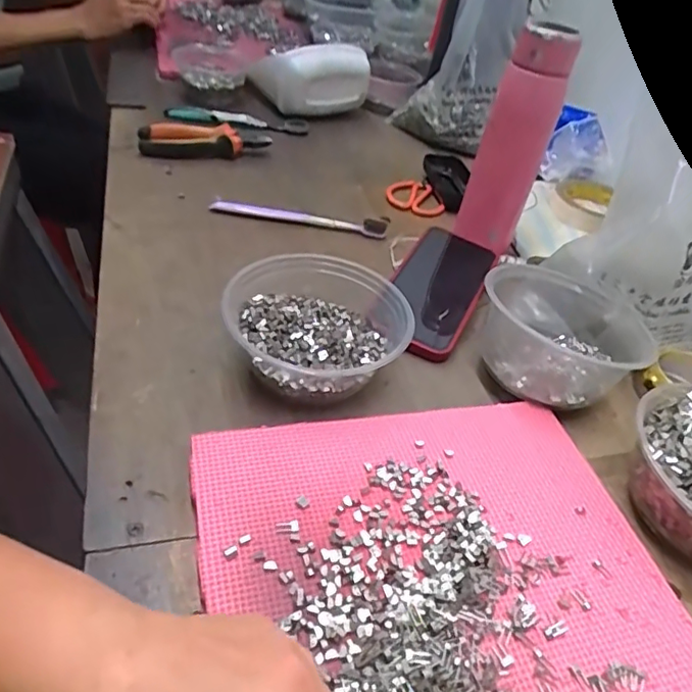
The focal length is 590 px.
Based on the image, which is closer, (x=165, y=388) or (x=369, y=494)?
(x=369, y=494)

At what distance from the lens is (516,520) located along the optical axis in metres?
0.368

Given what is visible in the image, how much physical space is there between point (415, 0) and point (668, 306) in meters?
1.073

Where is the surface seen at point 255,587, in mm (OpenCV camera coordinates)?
(-48, 128, 311)

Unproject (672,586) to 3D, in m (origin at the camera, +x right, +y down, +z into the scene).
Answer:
(0.202, 0.149, 0.363)

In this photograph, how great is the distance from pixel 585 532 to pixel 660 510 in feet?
0.169

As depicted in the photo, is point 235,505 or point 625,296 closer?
point 235,505

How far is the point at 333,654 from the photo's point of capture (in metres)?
0.289

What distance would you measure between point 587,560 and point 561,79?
41.6cm

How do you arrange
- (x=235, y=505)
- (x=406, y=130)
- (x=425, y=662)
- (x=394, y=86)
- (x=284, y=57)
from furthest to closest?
1. (x=394, y=86)
2. (x=406, y=130)
3. (x=284, y=57)
4. (x=235, y=505)
5. (x=425, y=662)

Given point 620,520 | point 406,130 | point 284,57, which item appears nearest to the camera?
point 620,520

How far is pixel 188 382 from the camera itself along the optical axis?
429 mm

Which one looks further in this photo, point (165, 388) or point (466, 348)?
point (466, 348)

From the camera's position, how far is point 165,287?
20.13 inches

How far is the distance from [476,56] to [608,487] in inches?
24.73

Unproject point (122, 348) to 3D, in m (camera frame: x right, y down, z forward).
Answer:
(-0.171, 0.002, 0.449)

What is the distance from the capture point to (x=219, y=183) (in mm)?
703

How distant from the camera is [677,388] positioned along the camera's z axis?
42.5 centimetres

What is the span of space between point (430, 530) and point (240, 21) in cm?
114.0

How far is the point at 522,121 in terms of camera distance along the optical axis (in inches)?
21.63

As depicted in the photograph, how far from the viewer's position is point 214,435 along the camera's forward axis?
1.251 feet

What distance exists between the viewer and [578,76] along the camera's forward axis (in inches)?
27.45

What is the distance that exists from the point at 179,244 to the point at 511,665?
18.85 inches
